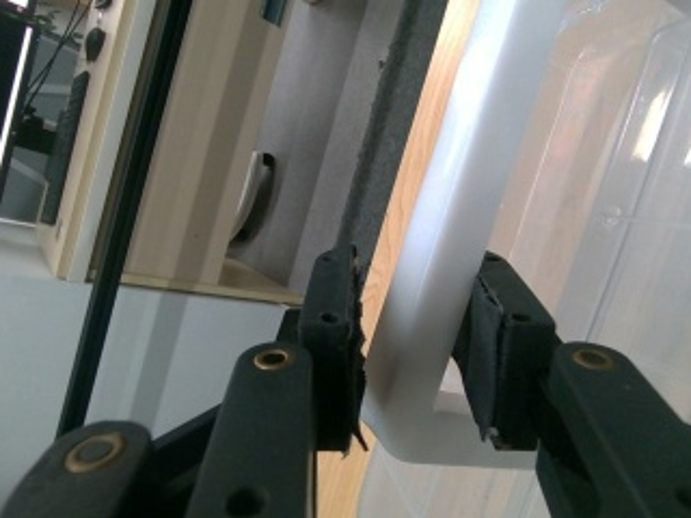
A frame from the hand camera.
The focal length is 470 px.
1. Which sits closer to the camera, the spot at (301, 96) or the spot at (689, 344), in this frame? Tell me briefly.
Looks like the spot at (689, 344).
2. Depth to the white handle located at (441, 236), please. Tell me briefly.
Close to 9.0 centimeters.
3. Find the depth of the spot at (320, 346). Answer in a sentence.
It's about 8.0 centimeters away.
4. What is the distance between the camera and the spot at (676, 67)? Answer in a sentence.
Its depth is about 21.9 centimeters.
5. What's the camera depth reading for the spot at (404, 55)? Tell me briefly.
Somewhere near 137.8 centimeters.
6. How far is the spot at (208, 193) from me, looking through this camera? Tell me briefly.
130.8 centimeters.
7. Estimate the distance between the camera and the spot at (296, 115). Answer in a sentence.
It's about 179.1 centimeters away.
